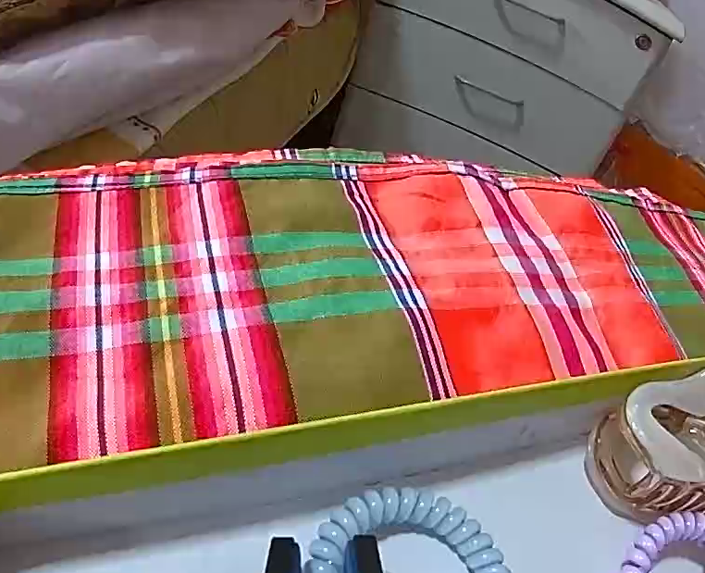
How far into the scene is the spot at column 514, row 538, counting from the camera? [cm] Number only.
14.3
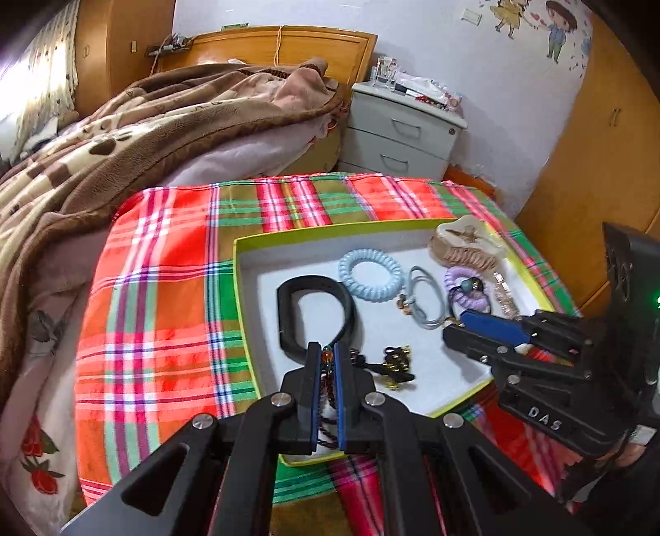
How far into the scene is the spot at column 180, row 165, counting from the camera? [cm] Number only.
33.4
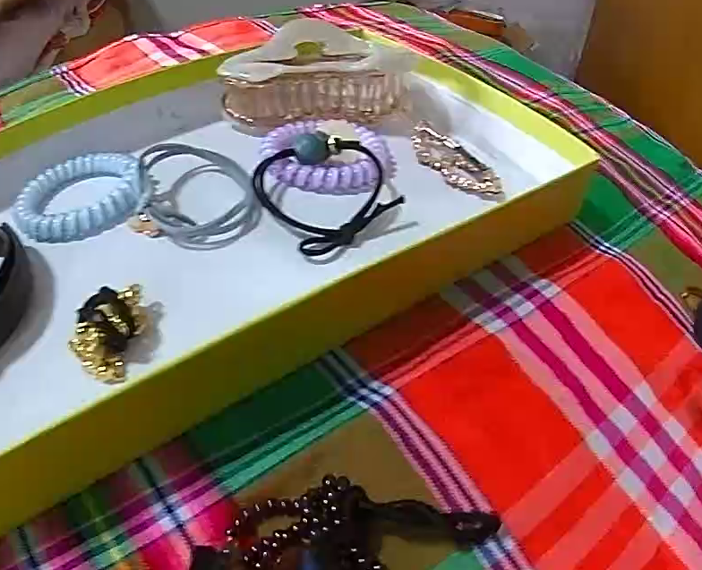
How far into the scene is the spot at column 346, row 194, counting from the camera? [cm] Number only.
21.4
